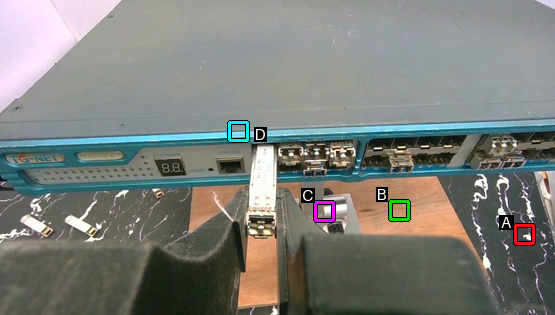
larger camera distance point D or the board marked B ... board marked B
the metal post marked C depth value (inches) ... 15.6
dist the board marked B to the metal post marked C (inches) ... 6.3
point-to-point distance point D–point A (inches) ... 21.3
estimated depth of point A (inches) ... 18.1
